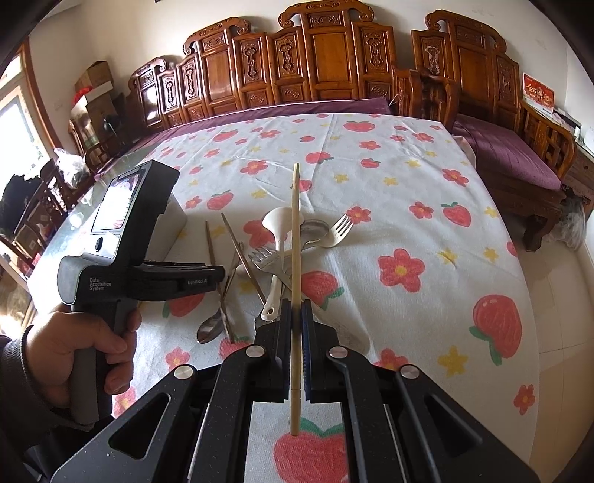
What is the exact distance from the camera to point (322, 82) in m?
0.988

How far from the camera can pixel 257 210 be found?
336 mm

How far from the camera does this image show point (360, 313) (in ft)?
0.698

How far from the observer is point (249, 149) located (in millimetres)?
489

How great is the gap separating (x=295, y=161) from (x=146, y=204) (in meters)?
0.334

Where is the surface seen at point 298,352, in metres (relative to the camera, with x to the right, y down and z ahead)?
(0.002, 0.055, 0.114)

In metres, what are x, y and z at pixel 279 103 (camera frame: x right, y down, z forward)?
(-0.095, -0.858, 1.134)

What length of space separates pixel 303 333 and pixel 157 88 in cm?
199.5

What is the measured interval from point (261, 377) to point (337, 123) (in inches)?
23.34

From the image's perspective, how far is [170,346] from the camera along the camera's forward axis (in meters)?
0.218

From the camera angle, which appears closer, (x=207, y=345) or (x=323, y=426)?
(x=323, y=426)

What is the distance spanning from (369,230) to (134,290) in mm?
257

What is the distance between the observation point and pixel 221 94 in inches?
45.64

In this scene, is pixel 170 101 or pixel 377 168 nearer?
pixel 377 168

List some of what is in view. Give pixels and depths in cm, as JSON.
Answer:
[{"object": "light wooden chopstick", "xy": [295, 260], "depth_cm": 14.5}]

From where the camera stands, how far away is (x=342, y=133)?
18.56 inches

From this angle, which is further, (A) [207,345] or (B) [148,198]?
(A) [207,345]

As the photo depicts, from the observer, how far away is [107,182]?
26.14 inches
